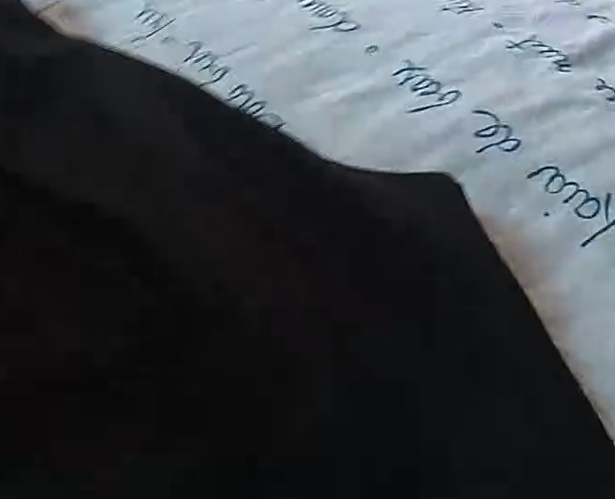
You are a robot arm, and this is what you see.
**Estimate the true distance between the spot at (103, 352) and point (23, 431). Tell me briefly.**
They're about 3.0 centimetres apart.

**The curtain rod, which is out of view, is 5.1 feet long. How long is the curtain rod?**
The curtain rod is 5.1 feet long.

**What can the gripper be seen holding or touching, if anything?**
Nothing that can be clearly seen

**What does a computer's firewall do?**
A firewall monitors network traffic and blocks connections that its rules don't allow.

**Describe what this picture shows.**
A large, very dark shape covers much of the view, in front of a pale, slightly wrinkled surface with dark handwriting on it.

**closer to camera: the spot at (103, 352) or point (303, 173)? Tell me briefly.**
The closer one is the spot at (103, 352).

